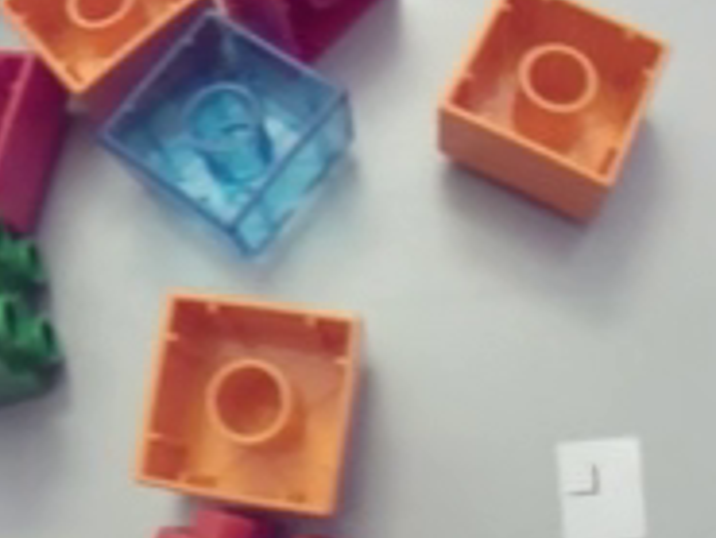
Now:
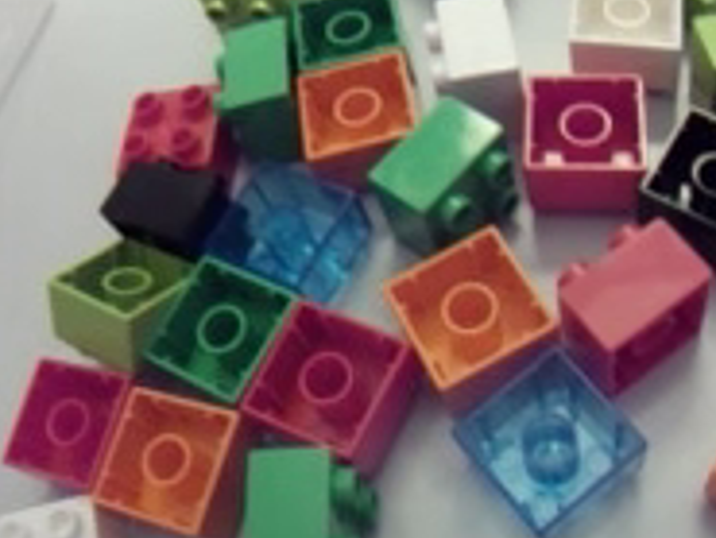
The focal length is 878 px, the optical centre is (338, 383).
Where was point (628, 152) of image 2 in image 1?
out of view
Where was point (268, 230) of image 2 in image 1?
out of view
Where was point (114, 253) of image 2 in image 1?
out of view
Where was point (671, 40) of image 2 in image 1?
out of view
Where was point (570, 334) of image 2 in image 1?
out of view
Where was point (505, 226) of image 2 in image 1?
out of view
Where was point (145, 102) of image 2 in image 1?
out of view
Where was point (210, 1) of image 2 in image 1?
out of view
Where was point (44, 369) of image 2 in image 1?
out of view
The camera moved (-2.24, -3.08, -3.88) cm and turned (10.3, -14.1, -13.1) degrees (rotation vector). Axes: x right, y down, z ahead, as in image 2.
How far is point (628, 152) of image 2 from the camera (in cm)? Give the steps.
In image 1: out of view, so can't triangulate
Estimated depth ~ 21.9 cm
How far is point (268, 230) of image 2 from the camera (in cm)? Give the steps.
In image 1: out of view, so can't triangulate
Estimated depth ~ 23.6 cm
